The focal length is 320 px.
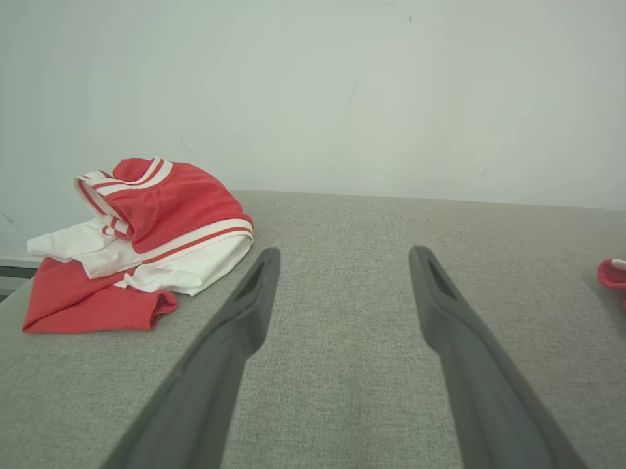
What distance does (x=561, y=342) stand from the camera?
0.220 meters

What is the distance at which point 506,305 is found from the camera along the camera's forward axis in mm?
252

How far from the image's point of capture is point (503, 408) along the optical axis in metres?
0.056

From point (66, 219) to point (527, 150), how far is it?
1000 mm

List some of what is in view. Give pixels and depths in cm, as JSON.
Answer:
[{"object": "folded garment", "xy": [163, 221], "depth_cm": 29.0}]

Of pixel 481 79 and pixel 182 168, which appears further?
pixel 481 79

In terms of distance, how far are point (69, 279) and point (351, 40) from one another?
0.520 m

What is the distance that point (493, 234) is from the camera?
357mm

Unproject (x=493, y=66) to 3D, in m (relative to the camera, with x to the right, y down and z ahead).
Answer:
(0.308, -0.290, 0.524)

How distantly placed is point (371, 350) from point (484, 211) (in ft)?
0.973

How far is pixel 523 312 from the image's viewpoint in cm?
24.6

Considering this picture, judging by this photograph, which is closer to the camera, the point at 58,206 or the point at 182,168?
the point at 182,168

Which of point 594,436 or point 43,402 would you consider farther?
point 43,402

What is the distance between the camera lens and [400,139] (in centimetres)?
59.8

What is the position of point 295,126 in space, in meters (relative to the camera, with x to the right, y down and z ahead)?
(-0.032, -0.203, 0.610)

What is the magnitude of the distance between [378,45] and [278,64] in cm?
17.4

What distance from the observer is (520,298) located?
10.22 inches

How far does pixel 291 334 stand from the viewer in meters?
0.240
